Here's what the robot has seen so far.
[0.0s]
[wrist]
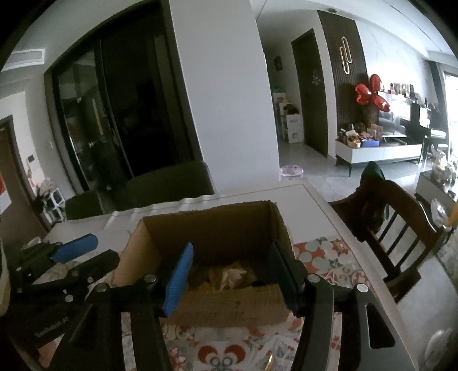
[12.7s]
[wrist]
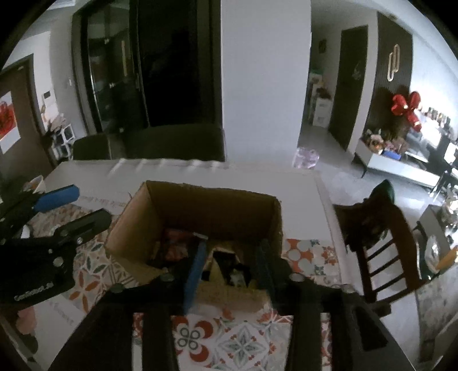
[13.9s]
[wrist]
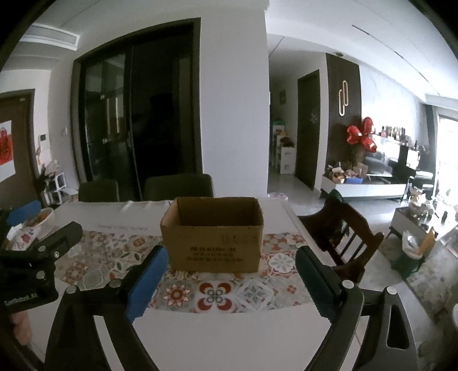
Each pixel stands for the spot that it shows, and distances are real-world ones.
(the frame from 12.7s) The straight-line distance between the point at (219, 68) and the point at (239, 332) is 4 ft.
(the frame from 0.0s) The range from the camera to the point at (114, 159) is 5 ft.
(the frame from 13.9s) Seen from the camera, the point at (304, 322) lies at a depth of 1 ft.
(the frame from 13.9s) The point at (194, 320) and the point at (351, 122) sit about 10 ft from each other.
